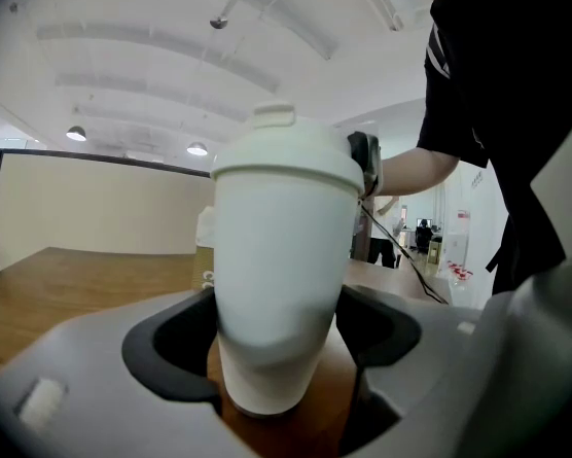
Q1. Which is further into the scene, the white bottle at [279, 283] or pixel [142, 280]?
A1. pixel [142, 280]

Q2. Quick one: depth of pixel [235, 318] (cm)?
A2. Roughly 6.4 centimetres from the viewpoint.

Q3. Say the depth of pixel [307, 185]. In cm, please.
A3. About 5.0 centimetres from the camera.

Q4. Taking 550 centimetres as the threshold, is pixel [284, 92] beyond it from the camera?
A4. No

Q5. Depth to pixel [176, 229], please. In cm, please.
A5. Pixel [176, 229] sits about 42.7 centimetres away.

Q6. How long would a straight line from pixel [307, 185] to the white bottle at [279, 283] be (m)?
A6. Roughly 0.037 metres.

